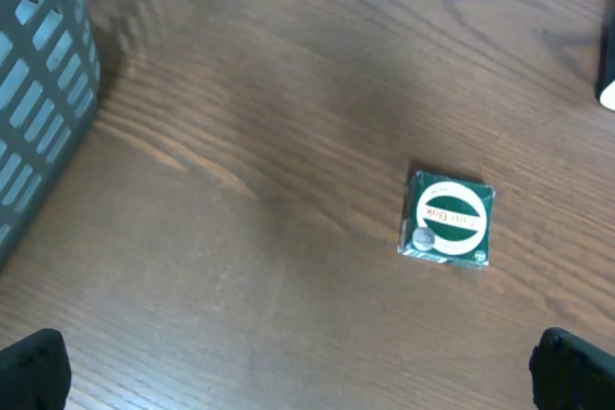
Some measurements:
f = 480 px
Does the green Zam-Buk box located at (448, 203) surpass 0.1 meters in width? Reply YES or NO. NO.
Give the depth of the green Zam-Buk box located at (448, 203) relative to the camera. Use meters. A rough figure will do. 0.37
